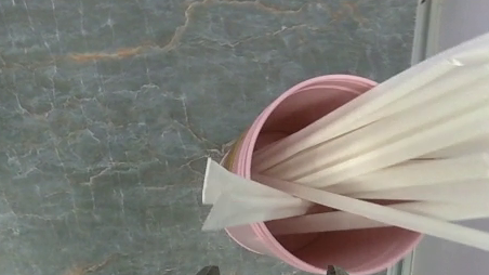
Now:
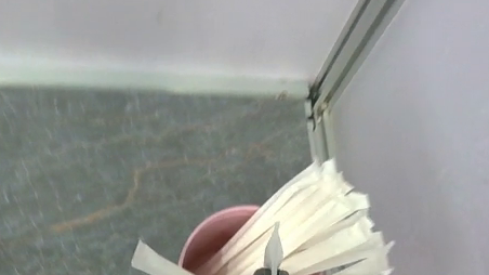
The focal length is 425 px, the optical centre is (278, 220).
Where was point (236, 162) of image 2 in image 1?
[319, 23]
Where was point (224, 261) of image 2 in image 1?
[294, 151]
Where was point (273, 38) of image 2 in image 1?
out of view
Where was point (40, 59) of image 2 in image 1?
out of view
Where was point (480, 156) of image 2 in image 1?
out of view
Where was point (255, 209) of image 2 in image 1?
[368, 85]
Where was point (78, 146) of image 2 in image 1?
out of view
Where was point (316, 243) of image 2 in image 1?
[453, 154]
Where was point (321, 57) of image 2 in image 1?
out of view
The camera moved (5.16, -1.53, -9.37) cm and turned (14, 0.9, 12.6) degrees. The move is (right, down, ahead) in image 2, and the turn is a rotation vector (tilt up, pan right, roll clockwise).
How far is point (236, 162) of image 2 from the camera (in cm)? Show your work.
In image 1: (319, 23)
Lens distortion: small
With the camera's turn undone = (319, 23) rotated by (-14, -0.9, -12.6) degrees = (280, 135)
Shift in x = 280 - 236 = 44 px
Pixels from centre = 280 - 278 = 2 px
Depth = (focal length * move right - pixels from centre * move ahead) / shift = (425 * 5.16 - 2 * (-9.37)) / 44 = (2193 - (-18.74)) / 44 = 2211.74 / 44 = 50.3 cm
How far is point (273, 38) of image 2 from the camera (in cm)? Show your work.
In image 1: out of view, so can't triangulate
Depth: about 49.0 cm
